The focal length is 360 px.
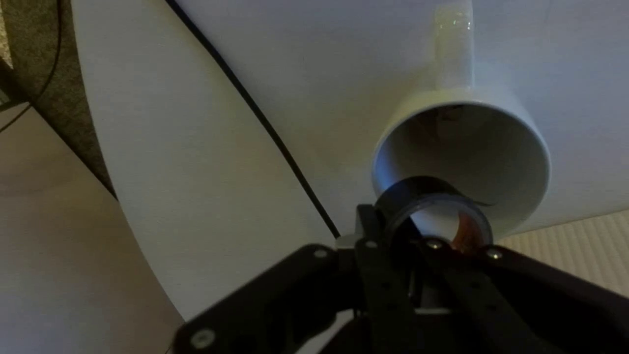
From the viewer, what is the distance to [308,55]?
279 mm

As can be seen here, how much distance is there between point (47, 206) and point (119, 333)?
21.65 inches

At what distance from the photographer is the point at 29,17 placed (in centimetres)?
123.3

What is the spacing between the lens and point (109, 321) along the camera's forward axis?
4.412 feet

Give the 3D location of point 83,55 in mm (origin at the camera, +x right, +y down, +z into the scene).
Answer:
(-224, -119, 348)

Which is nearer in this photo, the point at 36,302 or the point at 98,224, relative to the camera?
the point at 36,302

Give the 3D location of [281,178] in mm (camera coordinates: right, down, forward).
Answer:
(-34, 0, 358)

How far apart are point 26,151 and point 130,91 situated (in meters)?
1.394

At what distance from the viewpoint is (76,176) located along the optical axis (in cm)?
152.0

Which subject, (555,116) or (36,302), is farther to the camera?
(36,302)

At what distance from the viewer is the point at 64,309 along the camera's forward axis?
1249mm

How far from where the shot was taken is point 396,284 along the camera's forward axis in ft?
0.321

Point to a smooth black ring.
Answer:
(417, 190)

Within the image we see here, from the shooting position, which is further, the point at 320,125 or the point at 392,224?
the point at 320,125

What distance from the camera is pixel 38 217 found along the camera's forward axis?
1322 millimetres

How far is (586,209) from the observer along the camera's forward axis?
10.79 inches

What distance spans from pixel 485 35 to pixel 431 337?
8.35 inches

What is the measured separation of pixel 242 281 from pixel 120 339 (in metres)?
1.160
